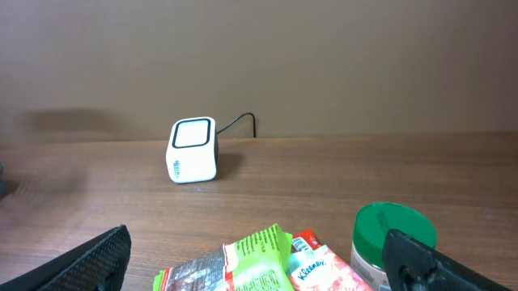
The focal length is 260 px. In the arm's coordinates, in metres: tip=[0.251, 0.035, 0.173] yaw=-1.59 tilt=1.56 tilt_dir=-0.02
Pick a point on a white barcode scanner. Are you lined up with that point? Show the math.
White barcode scanner: at (191, 153)
Going straight down, the gripper lands: below the image
Offset right in the image: about -0.133 m
Offset up in the image: about 0.347 m
Image right, in the arm's axes = (cos(yaw), sin(yaw)) = (cos(-1.59), sin(-1.59)) = (-0.019, -1.000)
Image up, in the arm's axes = (-sin(yaw), cos(yaw)) = (1.000, -0.019)
Move = offset right * image right + offset up * image up = -0.133 * (-0.019, -1.000) + 0.347 * (1.000, -0.019) = (0.350, 0.126) m
New position = tip + move = (0.251, 0.035) + (0.350, 0.126) = (0.601, 0.161) m
Distance to move = sqrt(0.350^2 + 0.126^2) = 0.372 m
Lined up (within 0.02 m)? 0.372 >= 0.02, so no
